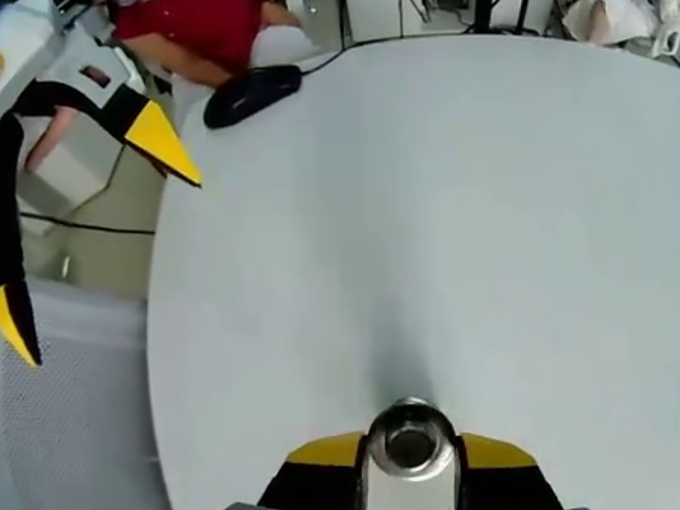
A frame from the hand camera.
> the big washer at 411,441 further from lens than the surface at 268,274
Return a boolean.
false
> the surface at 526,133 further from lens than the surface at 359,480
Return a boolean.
true
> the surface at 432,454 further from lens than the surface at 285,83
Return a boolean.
false
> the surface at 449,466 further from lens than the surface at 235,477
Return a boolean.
false
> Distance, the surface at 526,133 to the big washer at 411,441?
25.1 centimetres
